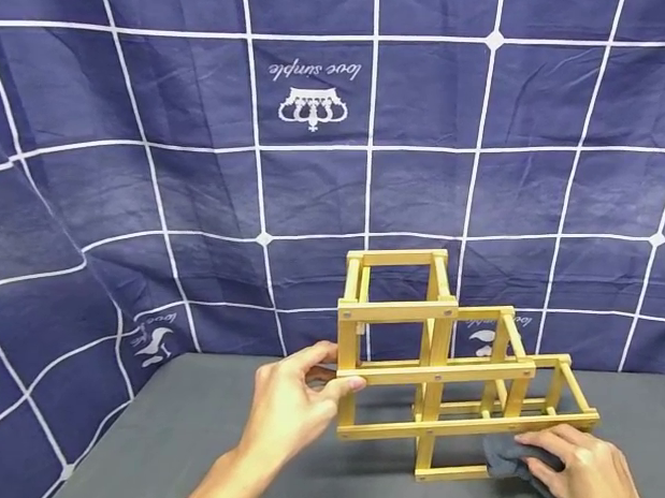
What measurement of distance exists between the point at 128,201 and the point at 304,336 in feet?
1.235

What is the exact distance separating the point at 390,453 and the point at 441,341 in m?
0.260

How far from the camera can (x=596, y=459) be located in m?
0.487

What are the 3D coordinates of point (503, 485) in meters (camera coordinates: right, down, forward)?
(0.219, 0.342, 0.614)

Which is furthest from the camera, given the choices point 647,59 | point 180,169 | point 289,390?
point 180,169

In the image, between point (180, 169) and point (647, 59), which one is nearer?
point (647, 59)

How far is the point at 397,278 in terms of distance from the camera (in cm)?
80.8

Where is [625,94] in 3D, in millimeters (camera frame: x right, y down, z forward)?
(396, -236, 606)

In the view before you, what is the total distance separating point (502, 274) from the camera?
762 millimetres

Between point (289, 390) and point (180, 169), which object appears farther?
point (180, 169)

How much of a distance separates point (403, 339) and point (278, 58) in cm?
55.8

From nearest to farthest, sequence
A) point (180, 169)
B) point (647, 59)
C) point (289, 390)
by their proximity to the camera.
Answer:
1. point (289, 390)
2. point (647, 59)
3. point (180, 169)

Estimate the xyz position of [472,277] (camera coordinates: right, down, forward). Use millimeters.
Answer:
(224, 52, 772)

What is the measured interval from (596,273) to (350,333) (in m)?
0.451

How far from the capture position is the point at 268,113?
2.241ft

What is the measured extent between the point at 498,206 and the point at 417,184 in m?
0.127

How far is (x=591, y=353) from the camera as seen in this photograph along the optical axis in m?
0.813

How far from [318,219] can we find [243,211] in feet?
0.344

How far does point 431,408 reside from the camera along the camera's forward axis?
1.975 feet

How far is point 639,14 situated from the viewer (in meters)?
0.549

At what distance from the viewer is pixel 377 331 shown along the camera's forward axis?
0.889 meters

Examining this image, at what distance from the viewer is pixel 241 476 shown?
46.8 centimetres
